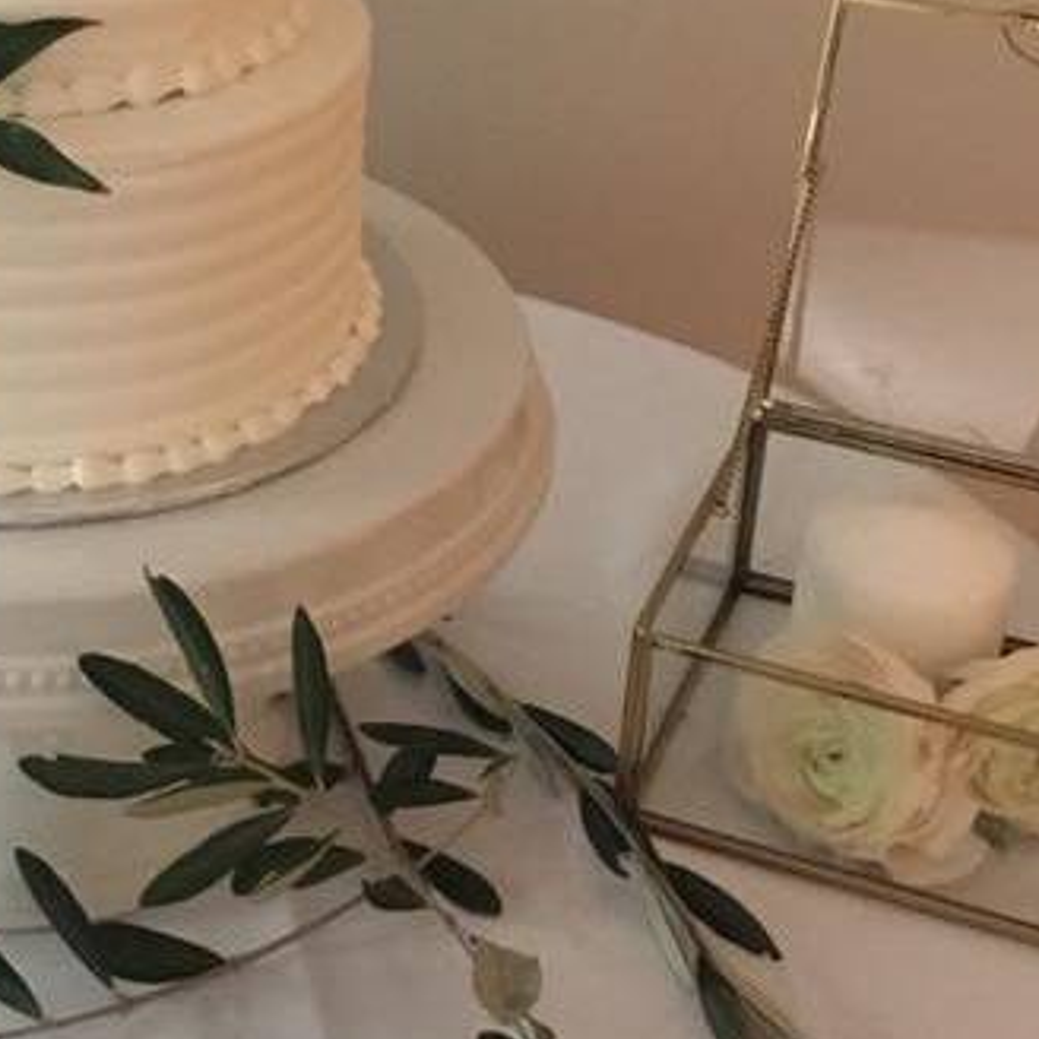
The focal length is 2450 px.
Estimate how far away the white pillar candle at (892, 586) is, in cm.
106.3
